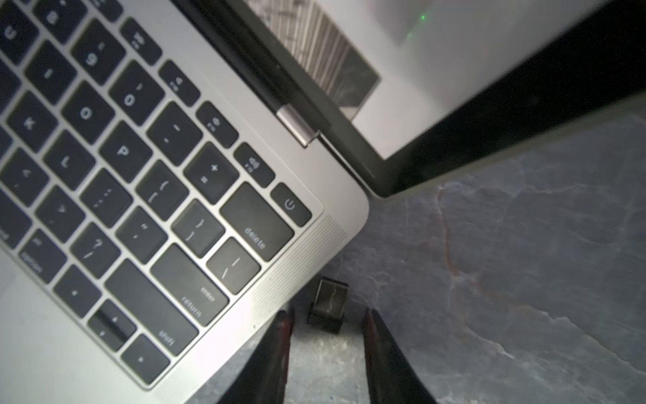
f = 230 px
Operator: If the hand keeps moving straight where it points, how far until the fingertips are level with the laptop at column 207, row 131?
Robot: 21 mm forward.
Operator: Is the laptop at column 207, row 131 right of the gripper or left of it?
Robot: Left, judging by the image.
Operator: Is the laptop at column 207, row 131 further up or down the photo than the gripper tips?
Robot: In the photo, the laptop at column 207, row 131 appears further up.
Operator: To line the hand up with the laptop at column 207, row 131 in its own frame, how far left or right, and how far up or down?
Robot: It's 44 mm left and 71 mm up.
